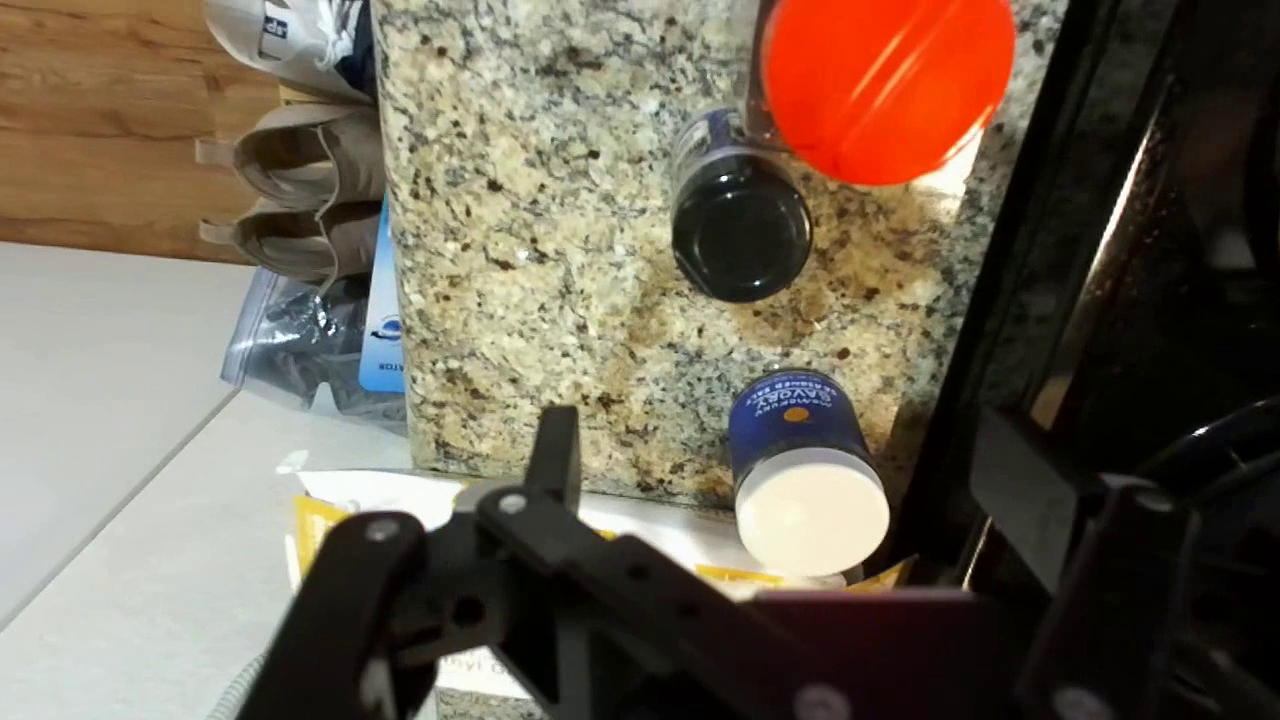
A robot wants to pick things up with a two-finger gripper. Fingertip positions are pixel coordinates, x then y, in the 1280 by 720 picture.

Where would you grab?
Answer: [[713, 495], [897, 460]]

